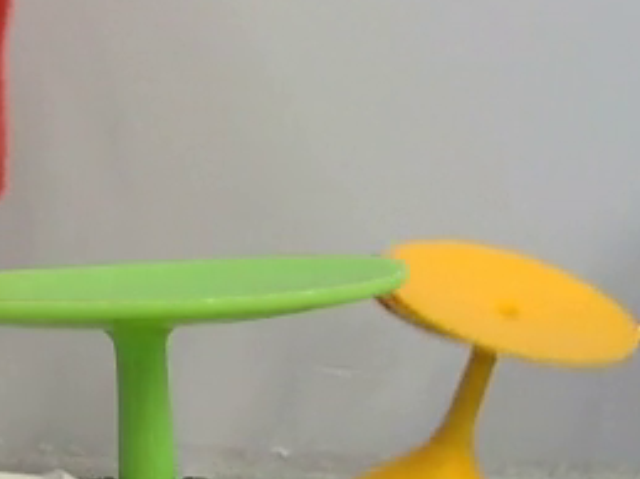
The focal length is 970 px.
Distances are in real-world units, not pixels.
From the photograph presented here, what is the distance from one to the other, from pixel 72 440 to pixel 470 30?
332mm

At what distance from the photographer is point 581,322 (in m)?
0.287

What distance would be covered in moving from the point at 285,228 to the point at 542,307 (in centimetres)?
28.1

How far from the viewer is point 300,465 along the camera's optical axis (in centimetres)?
63.6

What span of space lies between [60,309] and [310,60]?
41.2 cm

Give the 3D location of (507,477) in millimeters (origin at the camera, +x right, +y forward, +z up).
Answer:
(132, 693, -169)

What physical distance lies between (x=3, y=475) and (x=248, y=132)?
0.798 ft

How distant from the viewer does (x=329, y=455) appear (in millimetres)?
640

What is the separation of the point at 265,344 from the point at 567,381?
0.703 feet

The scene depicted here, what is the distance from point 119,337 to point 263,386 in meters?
0.479

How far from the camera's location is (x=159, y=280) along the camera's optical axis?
0.141 m

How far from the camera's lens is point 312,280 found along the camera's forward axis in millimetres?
137

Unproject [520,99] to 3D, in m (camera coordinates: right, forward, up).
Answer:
(0.106, 0.562, 0.073)

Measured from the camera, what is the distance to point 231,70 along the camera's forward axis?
51.1 centimetres

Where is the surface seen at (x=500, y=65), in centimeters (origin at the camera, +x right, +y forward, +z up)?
(9.3, 55.0, 9.0)

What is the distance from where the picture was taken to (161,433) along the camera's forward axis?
0.132m

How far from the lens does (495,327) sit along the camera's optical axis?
0.894 feet

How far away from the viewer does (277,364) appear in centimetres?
59.7
